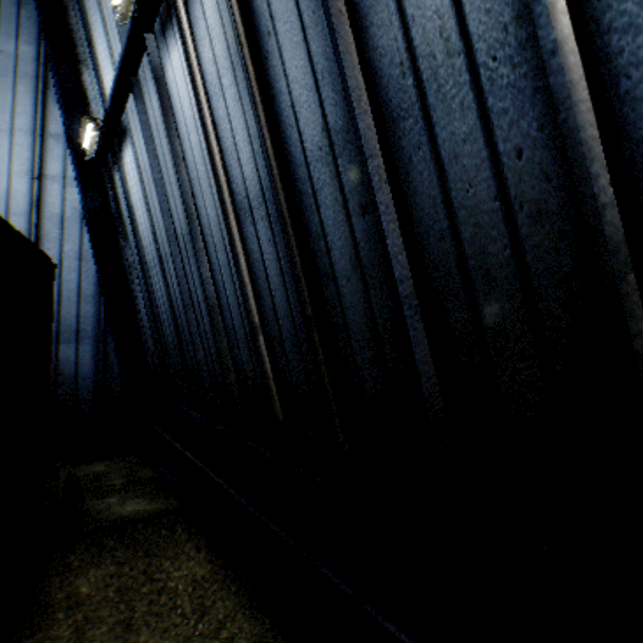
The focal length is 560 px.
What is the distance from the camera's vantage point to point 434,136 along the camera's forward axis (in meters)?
2.62

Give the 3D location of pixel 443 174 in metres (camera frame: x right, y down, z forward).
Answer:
(0.61, -0.73, 2.65)

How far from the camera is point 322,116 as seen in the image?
11.8 feet

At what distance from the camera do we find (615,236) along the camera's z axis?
1.82 meters

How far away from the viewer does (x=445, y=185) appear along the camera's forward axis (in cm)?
266

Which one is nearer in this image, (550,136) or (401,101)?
(550,136)

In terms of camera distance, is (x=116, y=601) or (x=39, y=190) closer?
(x=116, y=601)

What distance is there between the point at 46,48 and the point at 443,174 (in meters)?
13.1

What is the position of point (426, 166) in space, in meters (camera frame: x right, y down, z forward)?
(0.54, -0.80, 2.76)

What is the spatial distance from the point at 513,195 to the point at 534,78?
19.7 inches

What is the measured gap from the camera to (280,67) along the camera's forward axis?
13.0 feet

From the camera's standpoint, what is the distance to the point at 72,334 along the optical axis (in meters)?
13.0

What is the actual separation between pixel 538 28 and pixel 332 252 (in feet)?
7.74

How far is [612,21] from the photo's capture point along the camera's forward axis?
1.63 meters

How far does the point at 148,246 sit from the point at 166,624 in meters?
6.58

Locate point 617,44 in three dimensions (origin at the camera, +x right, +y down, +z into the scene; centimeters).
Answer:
(99, -92, 164)

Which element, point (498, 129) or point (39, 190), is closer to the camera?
point (498, 129)

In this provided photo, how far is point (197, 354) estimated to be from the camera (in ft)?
27.8

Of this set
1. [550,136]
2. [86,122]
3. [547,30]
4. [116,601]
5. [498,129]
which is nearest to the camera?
[547,30]

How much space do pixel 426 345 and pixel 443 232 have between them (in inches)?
28.1

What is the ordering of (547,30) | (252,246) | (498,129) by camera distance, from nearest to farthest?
(547,30), (498,129), (252,246)

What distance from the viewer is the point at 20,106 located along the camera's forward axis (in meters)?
12.5

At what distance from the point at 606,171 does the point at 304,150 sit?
2521mm
